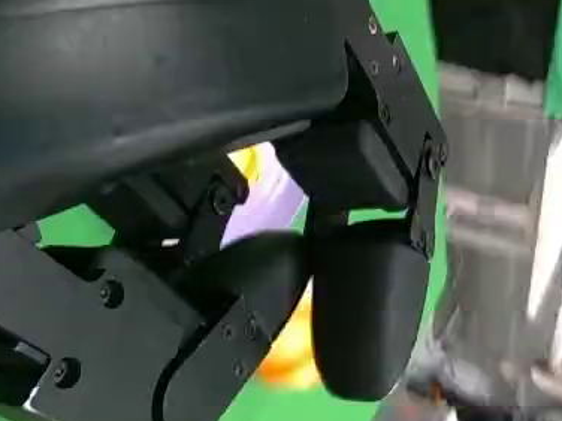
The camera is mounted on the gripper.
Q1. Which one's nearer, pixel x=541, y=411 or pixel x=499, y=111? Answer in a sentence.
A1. For pixel x=541, y=411 versus pixel x=499, y=111, closer to the camera is pixel x=499, y=111.

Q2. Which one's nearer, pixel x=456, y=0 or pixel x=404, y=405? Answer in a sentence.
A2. For pixel x=456, y=0 versus pixel x=404, y=405, closer to the camera is pixel x=456, y=0.

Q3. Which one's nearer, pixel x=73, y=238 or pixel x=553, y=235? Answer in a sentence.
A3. For pixel x=73, y=238 versus pixel x=553, y=235, closer to the camera is pixel x=73, y=238.

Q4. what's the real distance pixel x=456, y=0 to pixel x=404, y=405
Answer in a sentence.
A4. A straight line from pixel x=456, y=0 to pixel x=404, y=405 would be 1.58 m long.

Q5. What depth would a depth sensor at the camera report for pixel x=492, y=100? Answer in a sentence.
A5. Looking through the camera, pixel x=492, y=100 is about 1.26 m away.

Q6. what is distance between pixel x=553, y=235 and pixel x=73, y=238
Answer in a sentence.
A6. The Euclidean distance from pixel x=553, y=235 to pixel x=73, y=238 measures 1.53 m.

